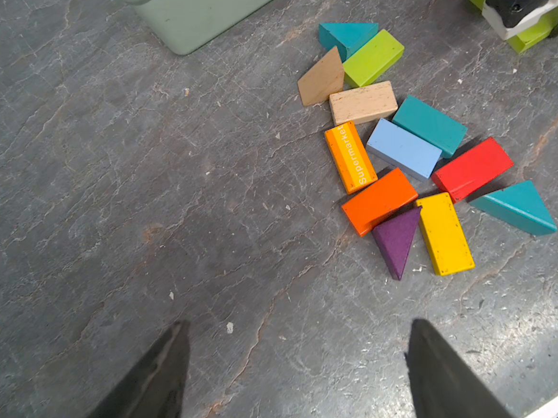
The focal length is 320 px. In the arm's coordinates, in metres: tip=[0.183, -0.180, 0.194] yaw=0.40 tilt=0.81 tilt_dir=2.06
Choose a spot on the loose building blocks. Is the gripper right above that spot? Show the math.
Loose building blocks: pixel (404, 149)
Where the gripper would land: (317, 305)
Offset right in the picture ≈ 0.081 m
Offset up in the picture ≈ 0.121 m
Picture right, in the arm's axes = (cos(yaw), sin(yaw)) = (cos(0.40), sin(0.40)) = (0.921, 0.389)
Picture up, in the arm's axes = (-sin(yaw), cos(yaw)) = (-0.389, 0.921)
Move = offset right × picture right + offset up × picture up = 0.081 × (0.921, 0.389) + 0.121 × (-0.389, 0.921) = (0.028, 0.143) m
Goal = tip + move = (0.183, -0.180) + (0.028, 0.143) = (0.211, -0.037) m
Length of the move = √(0.028² + 0.143²) = 0.146 m
Lined up (within 0.02 m)? 0.146 ≥ 0.02, so no
